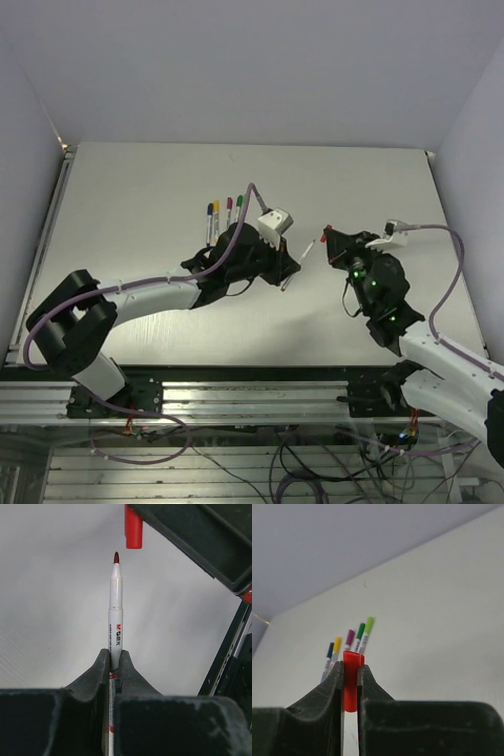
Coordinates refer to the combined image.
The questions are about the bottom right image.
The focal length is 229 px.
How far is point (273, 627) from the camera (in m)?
0.855
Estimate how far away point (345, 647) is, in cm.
50.6
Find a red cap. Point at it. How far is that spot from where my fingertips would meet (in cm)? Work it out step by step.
Where the fingertips would meet: at (358, 667), depth ≈ 14.9 cm
Red cap: at (354, 659), depth ≈ 14.4 cm
Ahead = object depth - fingertip depth = 14.4 - 14.9 = -0.5 cm
Right of the fingertips ≈ -0.3 cm
Down from the fingertips ≈ -0.6 cm
Total distance = sqrt(ahead^2 + right^2 + down^2) = sqrt((-0.5)^2 + (-0.3)^2 + (-0.6)^2) = 0.8 cm
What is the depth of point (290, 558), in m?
0.657
